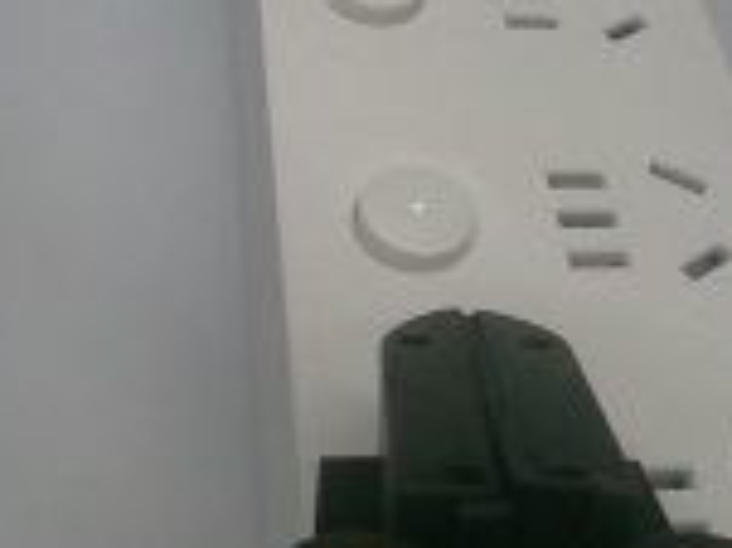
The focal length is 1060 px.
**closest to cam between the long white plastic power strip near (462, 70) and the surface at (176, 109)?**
the long white plastic power strip near (462, 70)

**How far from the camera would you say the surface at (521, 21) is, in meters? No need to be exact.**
0.16 m

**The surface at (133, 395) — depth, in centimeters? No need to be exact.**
15 cm

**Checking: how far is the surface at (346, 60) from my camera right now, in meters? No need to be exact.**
0.16 m

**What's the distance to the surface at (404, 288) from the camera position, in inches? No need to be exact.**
5 in

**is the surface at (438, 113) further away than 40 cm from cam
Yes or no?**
no

